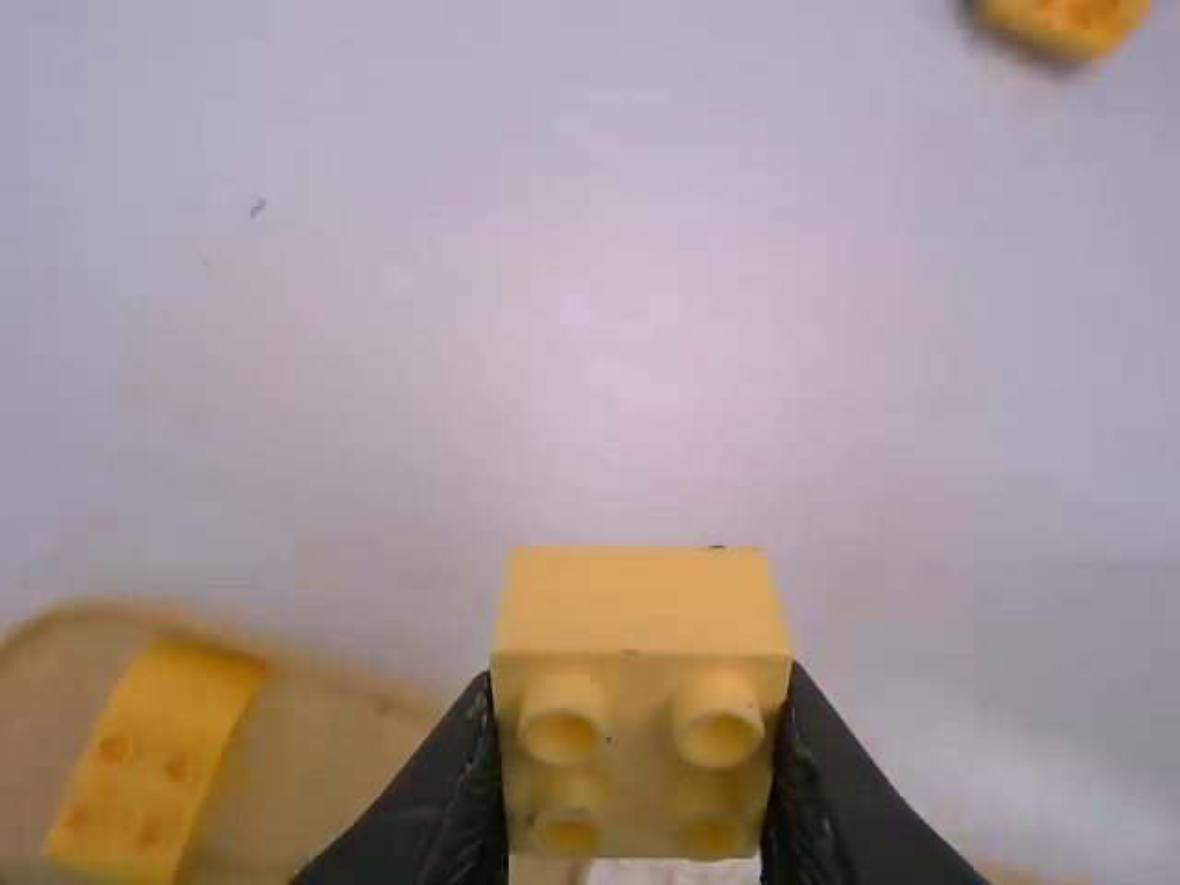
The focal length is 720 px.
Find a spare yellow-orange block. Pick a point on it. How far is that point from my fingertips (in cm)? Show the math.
Where the fingertips would meet: at (609, 710), depth ≈ 9.5 cm
Spare yellow-orange block: at (148, 766), depth ≈ 18.3 cm
Forward = object depth - fingertip depth = 18.3 - 9.5 = 8.8 cm
Right of the fingertips ≈ -11.8 cm
Down from the fingertips ≈ 4.7 cm
Straight-line distance = √(forward² + right² + down²) = √(8.8² + (-11.8)² + 4.7²) = 15.5 cm
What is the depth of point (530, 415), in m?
0.231
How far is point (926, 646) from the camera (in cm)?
25.0
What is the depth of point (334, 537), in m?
0.217
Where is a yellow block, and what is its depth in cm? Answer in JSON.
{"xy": [640, 600], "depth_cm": 8.8}
